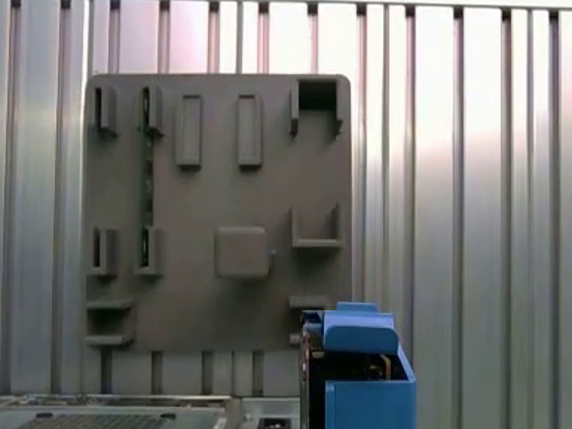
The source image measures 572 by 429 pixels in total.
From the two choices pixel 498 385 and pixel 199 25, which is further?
pixel 199 25

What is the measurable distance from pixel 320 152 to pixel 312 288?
0.107 meters

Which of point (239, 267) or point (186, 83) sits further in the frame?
point (186, 83)

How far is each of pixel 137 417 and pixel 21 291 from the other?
0.161 metres

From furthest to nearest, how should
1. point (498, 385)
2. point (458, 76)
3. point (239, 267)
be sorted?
point (458, 76) > point (498, 385) > point (239, 267)

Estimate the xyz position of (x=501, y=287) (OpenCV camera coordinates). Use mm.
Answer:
(173, 58, 461)

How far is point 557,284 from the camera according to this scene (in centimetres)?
46.0

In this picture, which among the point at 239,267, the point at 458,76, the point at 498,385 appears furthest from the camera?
the point at 458,76

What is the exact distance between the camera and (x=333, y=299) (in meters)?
0.453

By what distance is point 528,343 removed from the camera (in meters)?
0.454

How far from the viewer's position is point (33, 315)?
0.463 metres

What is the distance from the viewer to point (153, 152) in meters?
0.465

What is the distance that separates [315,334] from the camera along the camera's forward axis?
137 mm

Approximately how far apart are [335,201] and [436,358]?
0.148 meters

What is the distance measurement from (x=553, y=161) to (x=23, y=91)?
0.428 metres

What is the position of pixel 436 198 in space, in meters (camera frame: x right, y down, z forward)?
(0.121, -0.013, 0.471)

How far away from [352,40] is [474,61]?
10.1 cm

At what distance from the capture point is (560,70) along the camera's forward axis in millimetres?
483

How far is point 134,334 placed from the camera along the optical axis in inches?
17.72

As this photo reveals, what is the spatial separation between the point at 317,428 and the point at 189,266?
343 mm

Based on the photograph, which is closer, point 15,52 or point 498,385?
point 498,385

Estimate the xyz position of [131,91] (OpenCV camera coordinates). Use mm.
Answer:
(-119, -94, 470)

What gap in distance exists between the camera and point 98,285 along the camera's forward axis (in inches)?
17.89
